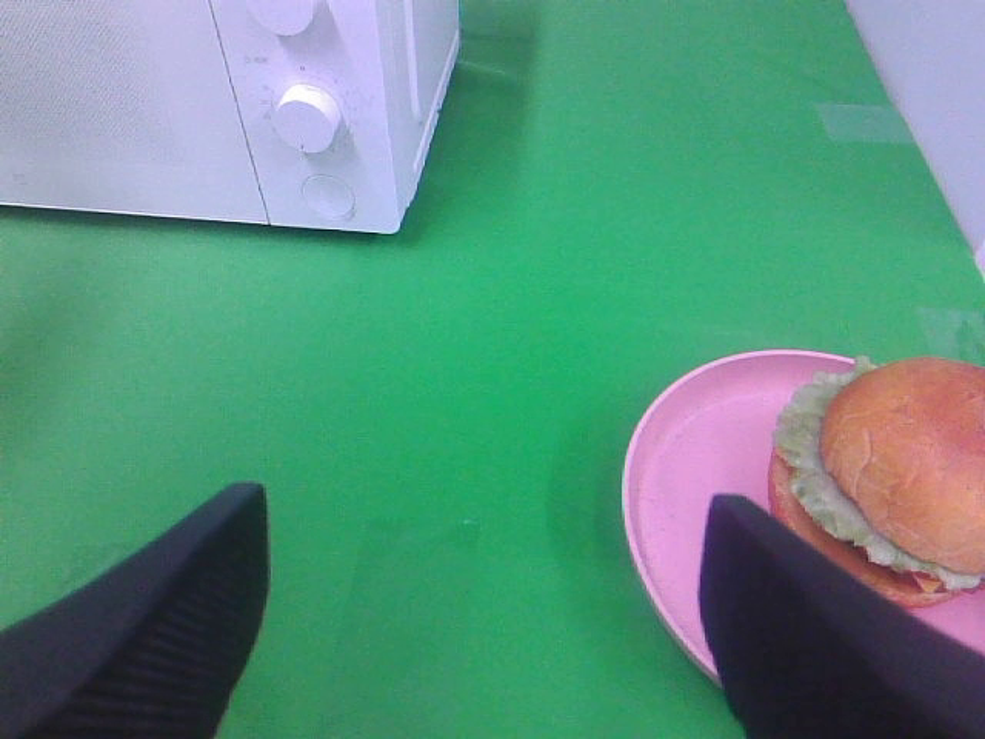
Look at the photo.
[request] What's the fingertip-to-target distance if the target is the round pink plate near (693,461)?
[reply] approx. 32.1 cm
[request] What's the distance between the gripper's fingertips and the burger near (901,470)?
[reply] approx. 27.2 cm
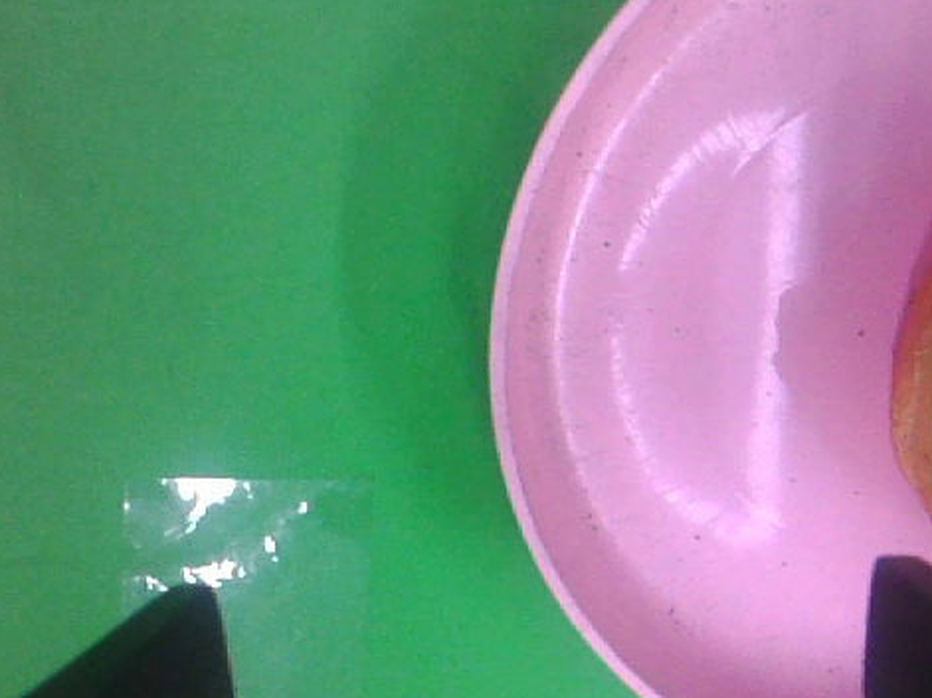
[request] What's the fingertip-to-target distance if the target is the round pink plate near (687,341)?
[reply] approx. 11.5 cm
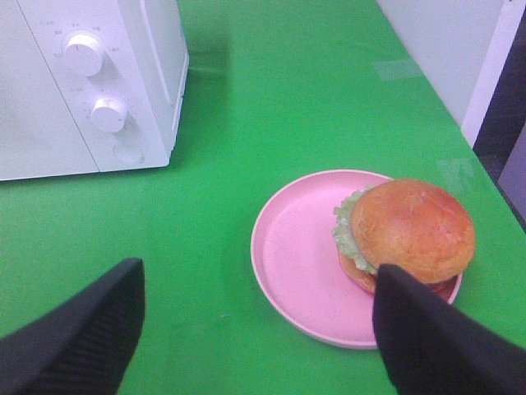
[request] What's the fingertip-to-target distance if the target is the round pink plastic plate near (296,256)?
[reply] approx. 32.3 cm
